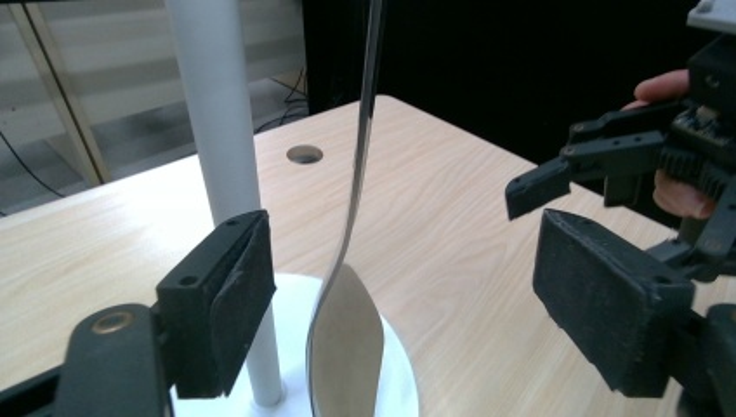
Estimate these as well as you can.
### How much farther than point (386, 198) is point (407, 28) from the camera? Tell me briefly.
The gap is 80.5 cm.

### How much farther than point (183, 271) is point (446, 127) from the camera? Tell me briefly.
The gap is 54.6 cm.

### How much farther than point (429, 320) is point (379, 119) from the camera? Tell me briefly.
The gap is 28.6 cm.

